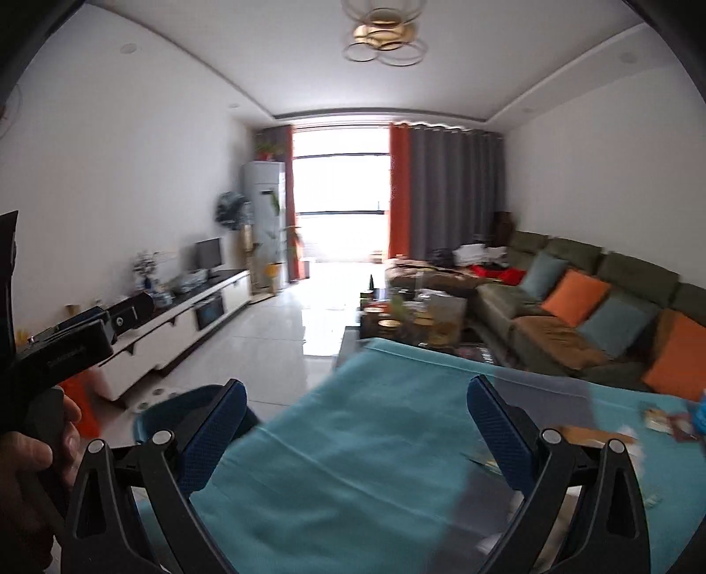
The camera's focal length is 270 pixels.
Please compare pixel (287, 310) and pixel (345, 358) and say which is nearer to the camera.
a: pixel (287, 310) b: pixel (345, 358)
b: pixel (345, 358)
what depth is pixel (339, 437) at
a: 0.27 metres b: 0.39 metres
a: 0.27 metres
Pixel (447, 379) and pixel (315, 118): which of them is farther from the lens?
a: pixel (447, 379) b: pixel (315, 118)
b: pixel (315, 118)
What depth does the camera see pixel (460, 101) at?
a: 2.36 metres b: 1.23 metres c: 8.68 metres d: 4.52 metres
a: 2.36 metres
